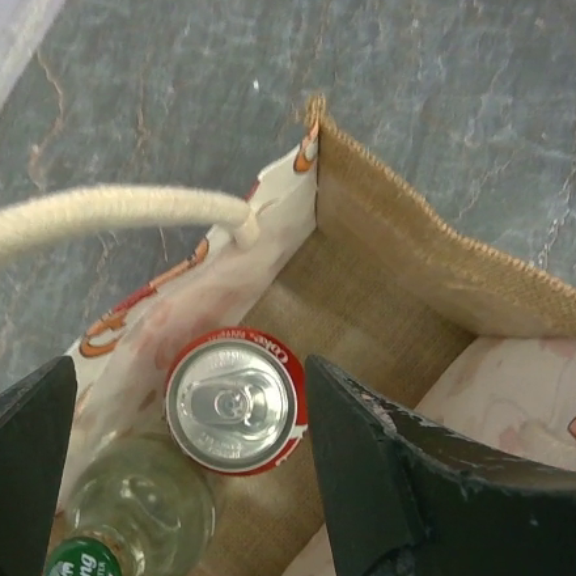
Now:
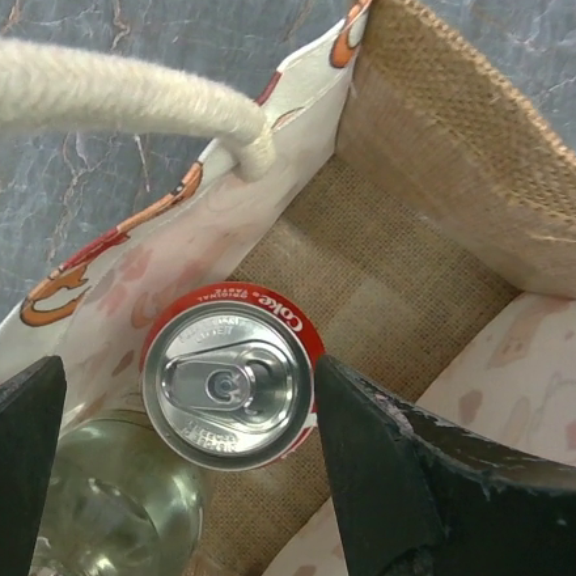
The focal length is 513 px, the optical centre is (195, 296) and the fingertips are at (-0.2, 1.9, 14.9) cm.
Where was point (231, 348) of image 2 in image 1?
[234, 375]
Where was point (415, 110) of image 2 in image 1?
[358, 200]
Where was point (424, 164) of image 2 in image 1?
[375, 236]
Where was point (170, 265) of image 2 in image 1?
[186, 316]
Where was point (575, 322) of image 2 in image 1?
[504, 353]
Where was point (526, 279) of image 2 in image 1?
[471, 323]
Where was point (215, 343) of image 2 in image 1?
[221, 371]
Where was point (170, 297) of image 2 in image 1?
[186, 343]
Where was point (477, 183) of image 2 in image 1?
[407, 250]
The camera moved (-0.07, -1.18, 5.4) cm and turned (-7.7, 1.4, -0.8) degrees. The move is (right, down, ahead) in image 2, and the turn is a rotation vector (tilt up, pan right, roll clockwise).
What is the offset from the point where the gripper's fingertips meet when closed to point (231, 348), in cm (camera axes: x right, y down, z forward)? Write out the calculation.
Same point in image 1: (234, 375)
Lens distortion: small
Corrected for the turn = (234, 375) rotated by (7.7, -1.4, 0.8) degrees = (220, 306)
Parallax in y = 306 - 348 = -42 px
Pixels from centre = 306 - 296 = 10 px
Depth = (focal length * move down - pixels from centre * move ahead) / parallax = (513 * (-1.18) - 10 * 5.4) / (-42) = (-605.34 - 54) / (-42) = -659.34 / (-42) = 15.7 cm
Right of the camera = (x - centre x) * depth / focal length = (231 - 195) * 15.7 / 513 = 1.1 cm
Down from the camera = (y - centre y) * depth / focal length = (348 - 296) * 15.7 / 513 = 1.6 cm
Offset = (right, down, depth) - fingertips = (1.1, 1.6, 15.7) - (-0.2, 1.9, 14.9) = (1.3, -0.3, 0.8) cm
Between the fingers? maybe
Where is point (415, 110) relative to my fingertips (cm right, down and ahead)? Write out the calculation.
Same point in image 1: (358, 200)
Lens distortion: small
Corrected for the turn = (358, 200) rotated by (7.7, -1.4, 0.8) degrees = (352, 130)
Parallax in x = 352 - 415 = -63 px
Pixels from centre = 352 - 195 = 157 px
Depth = (focal length * move right - pixels from centre * move ahead) / parallax = (513 * (-0.07) - 157 * 5.4) / (-63) = (-35.91 - 847.8) / (-63) = -883.71 / (-63) = 14.0 cm
Right of the camera = (x - centre x) * depth / focal length = (415 - 195) * 14.0 / 513 = 6.0 cm
Down from the camera = (y - centre y) * depth / focal length = (110 - 296) * 14.0 / 513 = -5.1 cm
Offset = (right, down, depth) - fingertips = (6.0, -5.1, 14.0) - (-0.2, 1.9, 14.9) = (6.2, -7.0, -0.9) cm
Between the fingers? no
